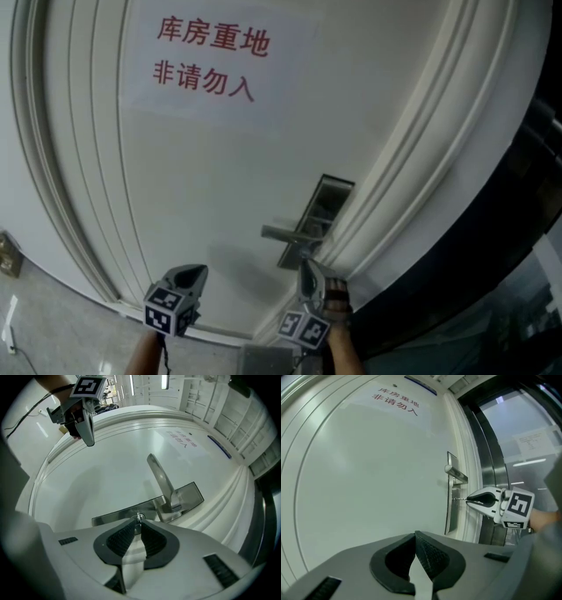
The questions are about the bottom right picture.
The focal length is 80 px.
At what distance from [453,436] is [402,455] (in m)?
0.368

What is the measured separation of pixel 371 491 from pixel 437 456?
0.800ft

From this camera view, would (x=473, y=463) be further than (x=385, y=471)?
Yes

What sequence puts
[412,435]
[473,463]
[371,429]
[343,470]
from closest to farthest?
[343,470] < [371,429] < [412,435] < [473,463]

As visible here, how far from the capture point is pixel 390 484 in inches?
6.77

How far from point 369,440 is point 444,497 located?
10.93 inches

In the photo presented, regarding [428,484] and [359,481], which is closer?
[359,481]

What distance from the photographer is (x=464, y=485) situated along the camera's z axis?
32.6cm

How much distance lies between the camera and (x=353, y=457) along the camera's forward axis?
13.0cm

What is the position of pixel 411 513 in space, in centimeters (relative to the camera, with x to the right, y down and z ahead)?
(-2.4, 6.7, 19.3)

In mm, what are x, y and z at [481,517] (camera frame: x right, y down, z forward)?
(400, 190, 436)

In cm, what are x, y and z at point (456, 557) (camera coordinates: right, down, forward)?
(3.0, 5.6, 4.7)

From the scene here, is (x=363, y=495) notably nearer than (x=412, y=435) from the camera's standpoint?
Yes

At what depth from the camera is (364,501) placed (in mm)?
134

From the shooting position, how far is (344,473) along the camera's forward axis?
11.7 centimetres

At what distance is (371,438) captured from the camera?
156mm

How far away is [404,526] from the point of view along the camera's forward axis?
17.7 centimetres

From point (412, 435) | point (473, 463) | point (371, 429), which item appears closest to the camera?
point (371, 429)

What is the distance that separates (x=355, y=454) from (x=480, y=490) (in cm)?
36.6

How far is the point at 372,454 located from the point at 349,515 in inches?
5.56

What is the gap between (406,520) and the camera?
182 millimetres

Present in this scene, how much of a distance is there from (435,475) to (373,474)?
18.6cm

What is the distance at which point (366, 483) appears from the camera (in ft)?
0.466
